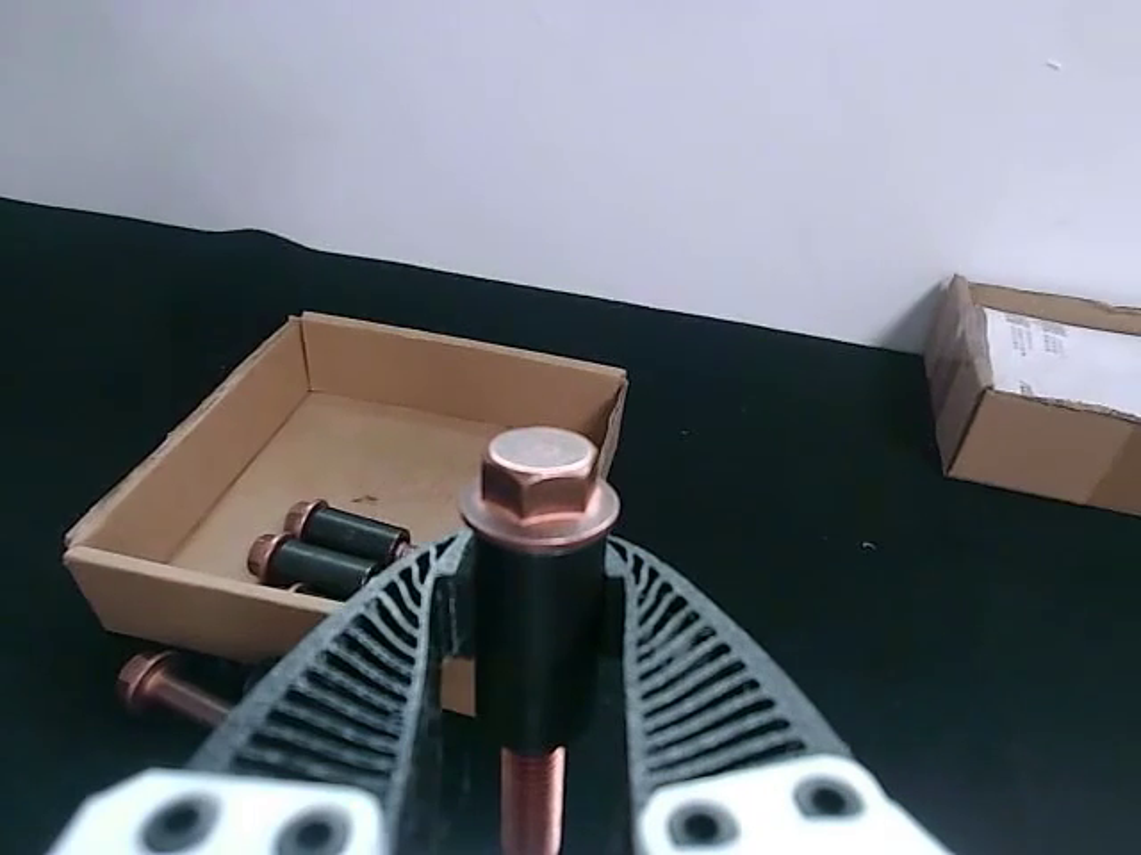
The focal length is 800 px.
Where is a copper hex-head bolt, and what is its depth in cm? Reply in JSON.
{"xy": [148, 684], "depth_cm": 25.4}
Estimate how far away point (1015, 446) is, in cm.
35.5
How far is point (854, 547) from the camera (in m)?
0.342
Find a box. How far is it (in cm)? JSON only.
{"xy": [353, 414], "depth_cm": 38.1}
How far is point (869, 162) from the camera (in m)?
0.407
